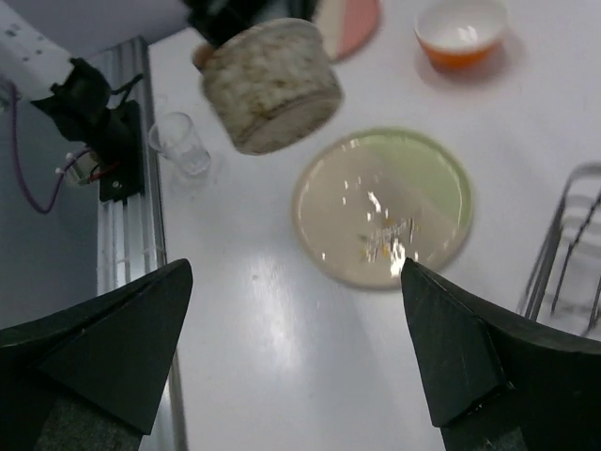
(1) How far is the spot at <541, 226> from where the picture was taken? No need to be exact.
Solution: 38 centimeters
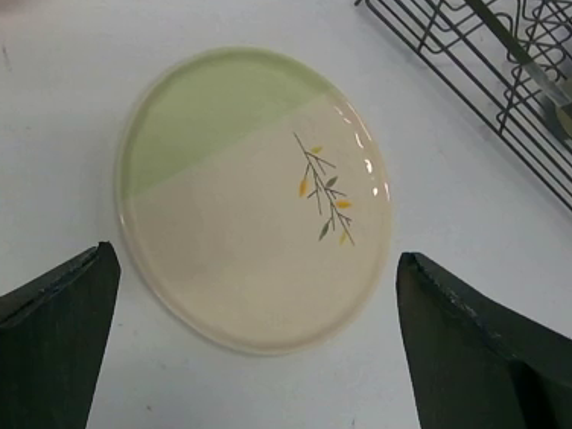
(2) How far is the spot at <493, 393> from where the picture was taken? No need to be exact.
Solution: 9 centimeters
